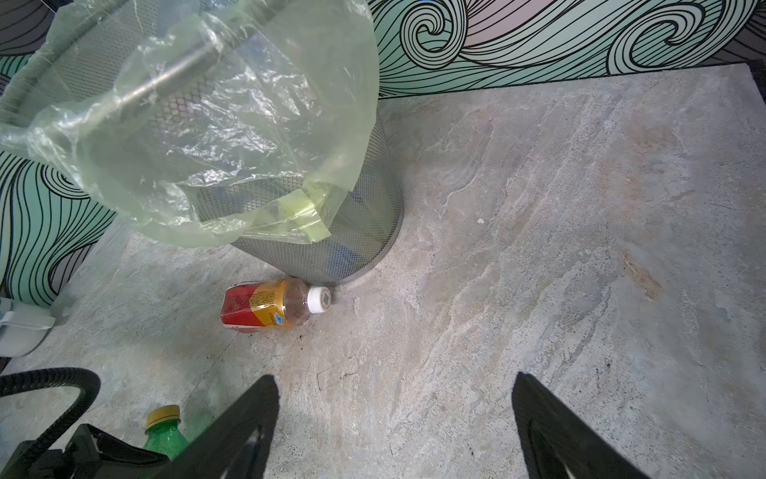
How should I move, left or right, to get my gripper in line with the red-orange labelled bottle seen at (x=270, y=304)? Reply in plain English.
With respect to the fingers, the red-orange labelled bottle seen at (x=270, y=304) is located on the left.
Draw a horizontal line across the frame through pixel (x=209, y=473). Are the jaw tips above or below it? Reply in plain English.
The jaw tips appear above pixel (x=209, y=473) in the frame.
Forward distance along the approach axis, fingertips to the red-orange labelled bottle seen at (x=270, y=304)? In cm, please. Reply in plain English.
Along where the gripper points, the separation between its tips and the red-orange labelled bottle seen at (x=270, y=304) is 19.3 centimetres.
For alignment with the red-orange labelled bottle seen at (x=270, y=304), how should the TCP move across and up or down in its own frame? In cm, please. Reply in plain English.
In the tool frame, pointing the fingers straight at the red-orange labelled bottle seen at (x=270, y=304) calls for a shift of 14.6 centimetres left and 12.5 centimetres down.
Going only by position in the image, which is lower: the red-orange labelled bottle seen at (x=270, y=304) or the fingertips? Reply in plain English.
In the image, the fingertips appear lower than the red-orange labelled bottle seen at (x=270, y=304).
